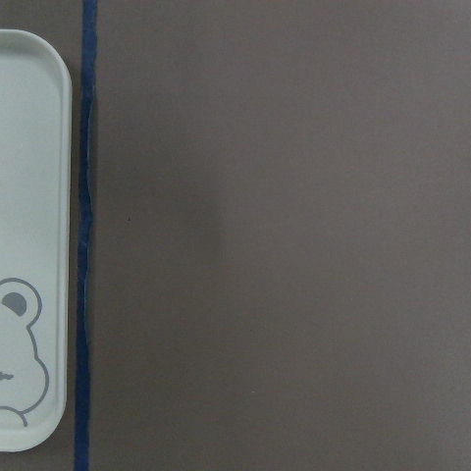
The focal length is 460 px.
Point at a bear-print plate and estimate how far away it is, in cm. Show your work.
Position in the image: (17, 196)
Edge pixels: (20, 30), (20, 450)
Size in the image = 450 - 30 = 420 px
Actual size ≈ 27.0 cm
Depth = focal length · actual size / size in the image = 460 · 27.0 / 420 = 29.6 cm
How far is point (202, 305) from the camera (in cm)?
30.8
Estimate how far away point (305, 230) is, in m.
0.31
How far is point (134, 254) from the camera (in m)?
0.30
